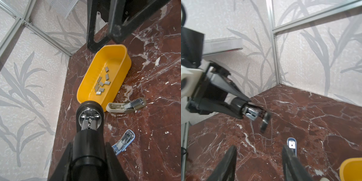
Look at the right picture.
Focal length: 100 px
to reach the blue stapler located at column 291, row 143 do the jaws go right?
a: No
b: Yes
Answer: b
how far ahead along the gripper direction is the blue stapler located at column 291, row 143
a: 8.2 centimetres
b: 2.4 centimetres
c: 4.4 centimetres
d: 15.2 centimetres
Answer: d
